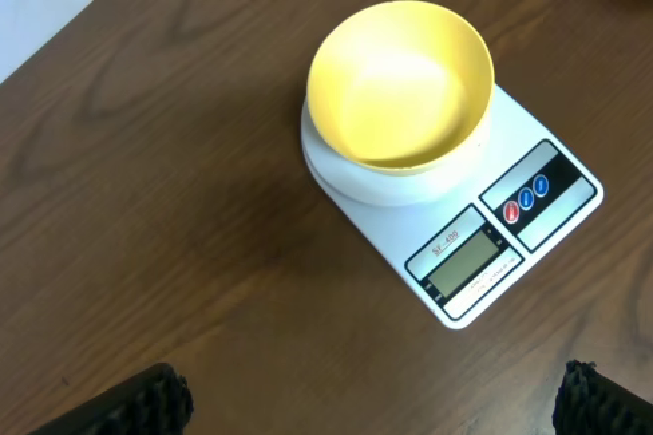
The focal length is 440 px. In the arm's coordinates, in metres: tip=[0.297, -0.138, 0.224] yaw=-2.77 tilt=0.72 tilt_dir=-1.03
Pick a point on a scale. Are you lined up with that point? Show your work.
Scale: pixel (462, 222)
Spot straight below the gripper: (420, 364)
Error right in the picture ≈ 0.033 m
Error up in the picture ≈ 0.099 m
Picture right, in the arm's axes = (cos(yaw), sin(yaw)) = (cos(-2.77), sin(-2.77)) = (-0.932, -0.363)
Picture up, in the arm's axes = (-sin(yaw), cos(yaw)) = (0.363, -0.932)
Move = error right × picture right + error up × picture up = 0.033 × (-0.932, -0.363) + 0.099 × (0.363, -0.932) = (0.005, -0.104) m
Target = tip + move = (0.297, -0.138) + (0.005, -0.104) = (0.302, -0.242) m
Length of the move = √(0.005² + (-0.104)²) = 0.104 m
Lined up (within 0.02 m)? 0.104 ≥ 0.02, so no
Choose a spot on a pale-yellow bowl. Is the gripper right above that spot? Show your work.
Pale-yellow bowl: pixel (400, 86)
Spot straight below the gripper: (420, 364)
Error right in the picture ≈ -0.008 m
Error up in the picture ≈ 0.196 m
Picture right, in the arm's axes = (cos(yaw), sin(yaw)) = (cos(-2.77), sin(-2.77)) = (-0.932, -0.363)
Picture up, in the arm's axes = (-sin(yaw), cos(yaw)) = (0.363, -0.932)
Move = error right × picture right + error up × picture up = -0.008 × (-0.932, -0.363) + 0.196 × (0.363, -0.932) = (0.079, -0.180) m
Target = tip + move = (0.297, -0.138) + (0.079, -0.180) = (0.376, -0.318) m
Length of the move = √(0.079² + (-0.180)²) = 0.197 m
Lined up (within 0.02 m)? 0.197 ≥ 0.02, so no
